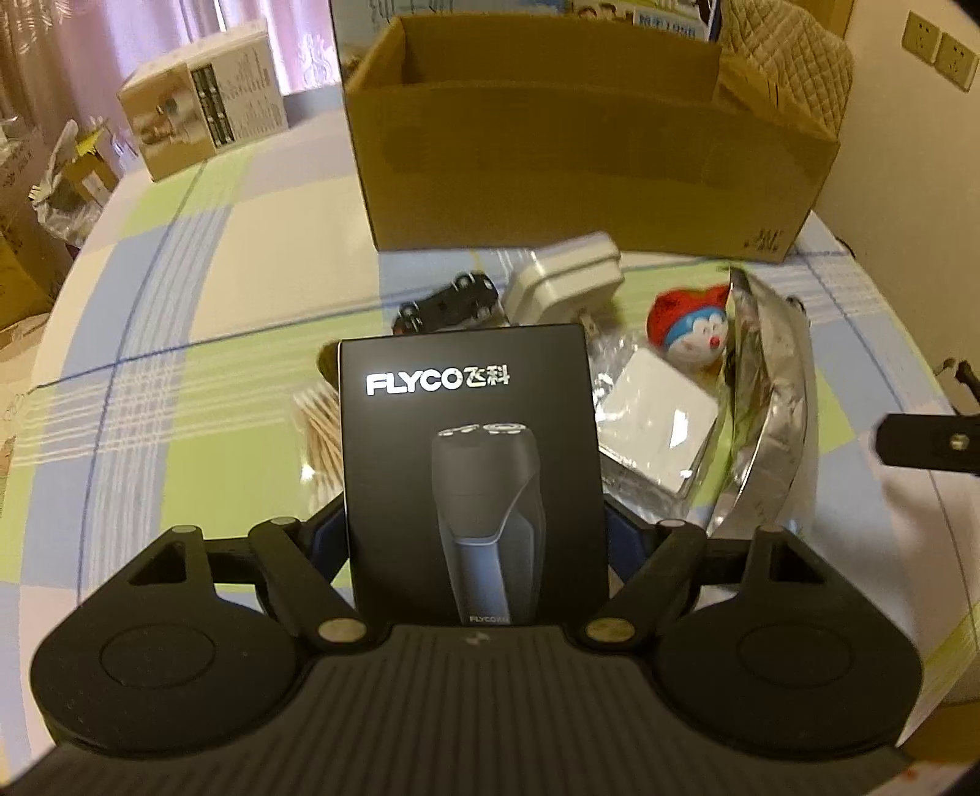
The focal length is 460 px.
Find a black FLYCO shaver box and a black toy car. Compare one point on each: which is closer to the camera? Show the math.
Black FLYCO shaver box: pixel (474, 482), depth ≈ 12.1 cm
Black toy car: pixel (467, 302), depth ≈ 26.5 cm
Comparison: 12.1 < 26.5
Answer: black FLYCO shaver box
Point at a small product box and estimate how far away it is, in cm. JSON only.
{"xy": [206, 98], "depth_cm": 35.7}
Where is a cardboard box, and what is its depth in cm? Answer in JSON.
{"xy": [515, 128], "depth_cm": 23.2}
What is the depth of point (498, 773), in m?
0.04
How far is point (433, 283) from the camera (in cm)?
30.3
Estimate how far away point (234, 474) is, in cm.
22.9
